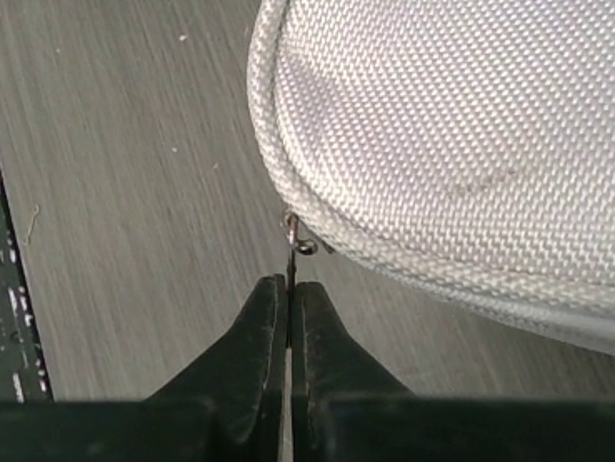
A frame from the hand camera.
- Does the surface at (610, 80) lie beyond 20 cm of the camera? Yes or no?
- No
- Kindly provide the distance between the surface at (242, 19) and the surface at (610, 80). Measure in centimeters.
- Best guess: 18.1 cm.
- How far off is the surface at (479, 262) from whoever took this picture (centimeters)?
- 12.2 cm, roughly.
